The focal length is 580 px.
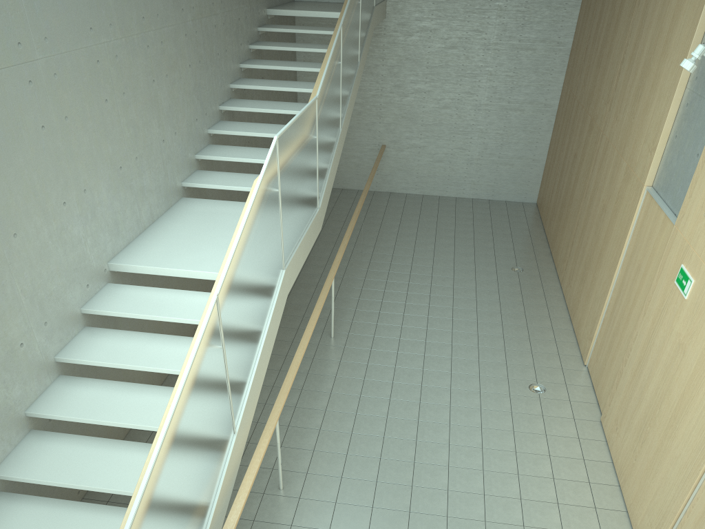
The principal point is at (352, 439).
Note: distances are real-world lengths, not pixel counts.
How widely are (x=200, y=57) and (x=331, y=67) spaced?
63.5 inches

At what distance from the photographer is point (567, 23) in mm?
9577

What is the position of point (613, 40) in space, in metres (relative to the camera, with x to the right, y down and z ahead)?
(3.24, -4.95, 7.25)

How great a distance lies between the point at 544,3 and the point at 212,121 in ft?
20.7

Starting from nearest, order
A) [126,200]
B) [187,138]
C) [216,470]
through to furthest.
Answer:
[216,470] → [126,200] → [187,138]

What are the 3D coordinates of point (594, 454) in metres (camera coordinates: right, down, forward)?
(2.36, 0.15, 5.69)

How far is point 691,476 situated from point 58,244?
4.85 meters

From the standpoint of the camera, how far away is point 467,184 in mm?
11361

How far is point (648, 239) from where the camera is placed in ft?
17.8

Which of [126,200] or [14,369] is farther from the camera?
[126,200]

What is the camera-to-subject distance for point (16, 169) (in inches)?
150

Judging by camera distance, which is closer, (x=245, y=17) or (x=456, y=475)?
(x=456, y=475)

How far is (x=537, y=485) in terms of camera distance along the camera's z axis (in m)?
5.34

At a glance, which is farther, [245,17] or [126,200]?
[245,17]

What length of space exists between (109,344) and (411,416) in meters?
2.97

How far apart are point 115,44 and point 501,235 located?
6.94 metres

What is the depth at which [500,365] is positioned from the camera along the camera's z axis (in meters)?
6.88

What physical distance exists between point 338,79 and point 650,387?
4594 mm

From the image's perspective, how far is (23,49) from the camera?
3753 mm

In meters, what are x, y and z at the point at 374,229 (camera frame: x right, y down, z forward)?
(0.37, -3.64, 10.11)

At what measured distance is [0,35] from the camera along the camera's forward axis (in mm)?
3551

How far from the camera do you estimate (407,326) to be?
7520 millimetres

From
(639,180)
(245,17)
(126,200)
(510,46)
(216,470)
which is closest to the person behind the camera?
(216,470)
